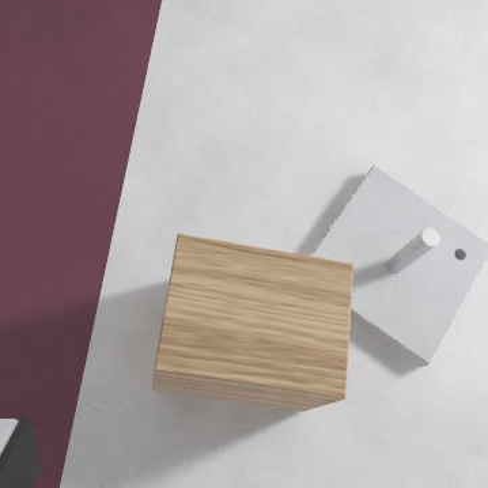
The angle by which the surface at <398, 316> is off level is 0°.
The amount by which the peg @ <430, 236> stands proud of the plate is 3.3 cm.
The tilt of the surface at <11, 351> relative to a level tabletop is 0°.
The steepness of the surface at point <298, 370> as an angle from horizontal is 0°.
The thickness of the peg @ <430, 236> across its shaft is 0.7 cm.
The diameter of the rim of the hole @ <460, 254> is 0.5 cm.
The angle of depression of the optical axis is 67°.
